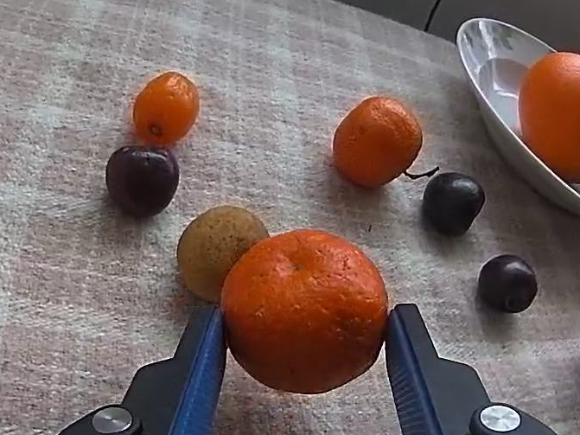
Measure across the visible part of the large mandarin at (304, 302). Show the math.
True size ≈ 3.9 cm
Edges: (290, 231), (322, 392)
Size in pixels = √((322 - 290)² + (392 - 231)²) = 164 px
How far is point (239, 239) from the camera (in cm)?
15.0
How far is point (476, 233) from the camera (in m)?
0.236
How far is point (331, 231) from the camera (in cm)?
19.9
